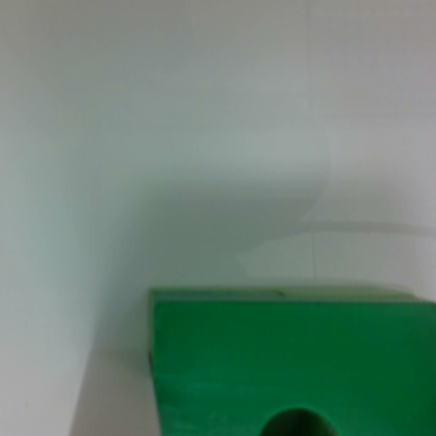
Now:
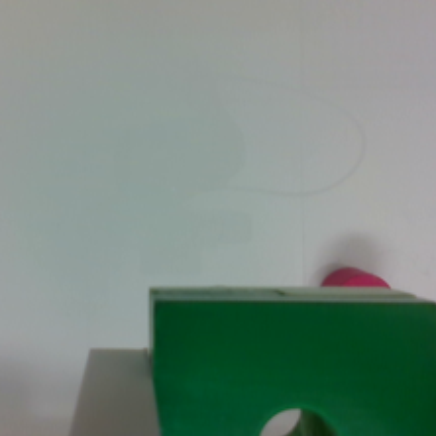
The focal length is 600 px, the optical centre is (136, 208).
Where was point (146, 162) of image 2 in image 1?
[183, 175]
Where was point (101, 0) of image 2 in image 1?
out of view
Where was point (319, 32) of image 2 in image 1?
out of view
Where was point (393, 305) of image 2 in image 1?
on the gripper
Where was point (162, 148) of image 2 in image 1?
[220, 142]
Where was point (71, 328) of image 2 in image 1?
out of view
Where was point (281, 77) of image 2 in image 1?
out of view
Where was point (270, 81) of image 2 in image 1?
out of view
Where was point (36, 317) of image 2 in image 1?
out of view
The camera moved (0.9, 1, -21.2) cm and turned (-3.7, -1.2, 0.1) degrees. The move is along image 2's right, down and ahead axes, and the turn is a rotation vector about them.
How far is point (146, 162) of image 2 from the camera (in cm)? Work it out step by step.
In image 1: (183, 175)
Lens distortion: small
With the camera's turn undone = (183, 175) rotated by (3.7, 1.2, -0.1) degrees = (196, 136)
Parallax in x = 196 - 146 = 50 px
Pixels from centre = 196 - 136 = 60 px
Depth = (focal length × move right - pixels from centre × move ahead) / parallax = (600 × 0.9 - 60 × (-21.2)) / 50 = (540 - (-1272)) / 50 = 1812 / 50 = 36.2 cm
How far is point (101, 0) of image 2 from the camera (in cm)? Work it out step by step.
In image 1: out of view, so can't triangulate
Depth ≈ 35.5 cm
